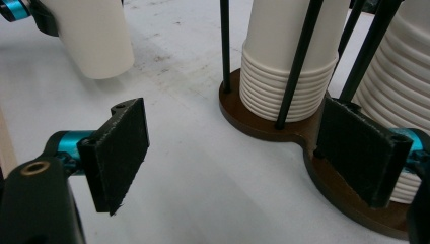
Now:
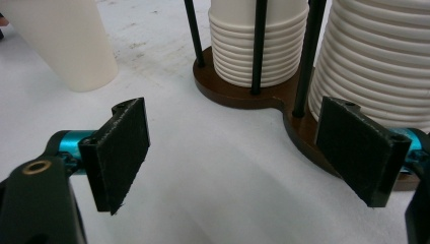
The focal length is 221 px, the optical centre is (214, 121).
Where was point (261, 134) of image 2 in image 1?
[282, 169]
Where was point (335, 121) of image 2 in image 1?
on the gripper
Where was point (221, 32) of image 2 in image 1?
[254, 69]
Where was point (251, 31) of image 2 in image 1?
[285, 75]
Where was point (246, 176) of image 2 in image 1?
[269, 210]
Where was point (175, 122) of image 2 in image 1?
[202, 147]
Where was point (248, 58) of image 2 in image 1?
[278, 97]
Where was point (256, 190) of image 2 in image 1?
[278, 225]
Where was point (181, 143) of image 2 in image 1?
[207, 170]
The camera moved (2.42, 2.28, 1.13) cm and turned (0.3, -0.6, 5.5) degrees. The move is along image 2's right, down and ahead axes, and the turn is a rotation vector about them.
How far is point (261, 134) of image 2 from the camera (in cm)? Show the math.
Same point in image 1: (282, 169)
Lens distortion: small
Corrected for the turn = (282, 169) rotated by (-0.3, 0.6, -5.5) degrees = (289, 163)
Shift in y = 163 - 134 = 29 px
Pixels from centre = 163 - 121 = 42 px
Depth = (focal length * move down - pixels from centre * move ahead) / shift = (221 * 2.28 - 42 * 1.13) / 29 = (503.88 - 47.46) / 29 = 456.42 / 29 = 15.7 cm
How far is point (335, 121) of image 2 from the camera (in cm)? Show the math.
Same point in image 1: it moves with the camera, so can't triangulate
Depth by eye ≈ 9.3 cm
